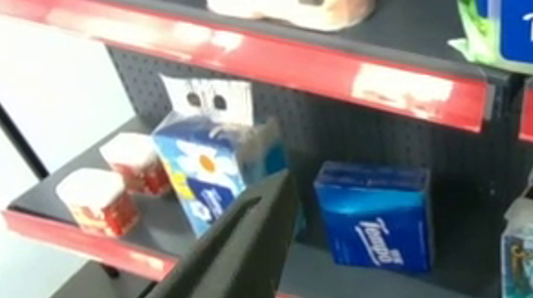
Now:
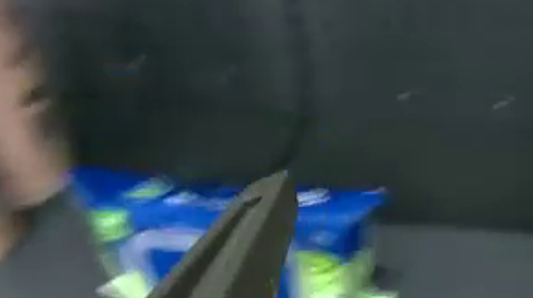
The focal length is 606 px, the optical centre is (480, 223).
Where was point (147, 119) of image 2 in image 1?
out of view
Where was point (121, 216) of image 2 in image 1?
out of view
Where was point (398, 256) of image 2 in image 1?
out of view
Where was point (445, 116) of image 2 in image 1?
out of view
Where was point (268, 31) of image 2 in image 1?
out of view
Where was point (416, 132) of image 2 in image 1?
out of view
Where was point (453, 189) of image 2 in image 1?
out of view
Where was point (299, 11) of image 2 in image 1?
out of view
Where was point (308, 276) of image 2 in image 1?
out of view
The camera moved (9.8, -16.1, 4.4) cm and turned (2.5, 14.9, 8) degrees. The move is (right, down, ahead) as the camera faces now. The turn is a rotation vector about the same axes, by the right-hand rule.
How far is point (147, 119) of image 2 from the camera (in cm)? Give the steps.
Match in image 1: out of view, so can't triangulate
Estimated depth: about 63.4 cm
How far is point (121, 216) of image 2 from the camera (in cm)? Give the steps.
Match in image 1: out of view, so can't triangulate
Estimated depth: about 38.2 cm
